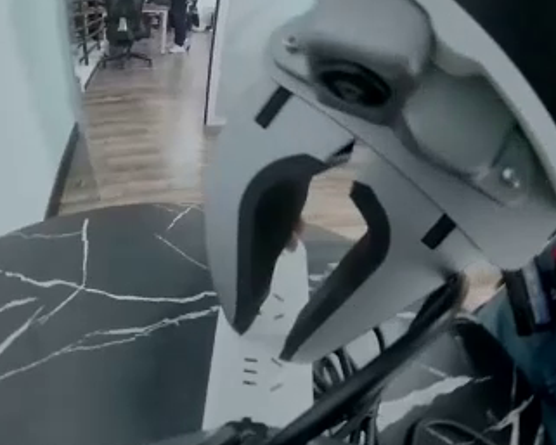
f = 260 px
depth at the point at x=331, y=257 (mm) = 241
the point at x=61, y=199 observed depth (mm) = 1140
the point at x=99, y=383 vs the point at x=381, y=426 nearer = point at x=99, y=383
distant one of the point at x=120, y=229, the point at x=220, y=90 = point at x=220, y=90
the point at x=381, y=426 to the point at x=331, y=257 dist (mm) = 147
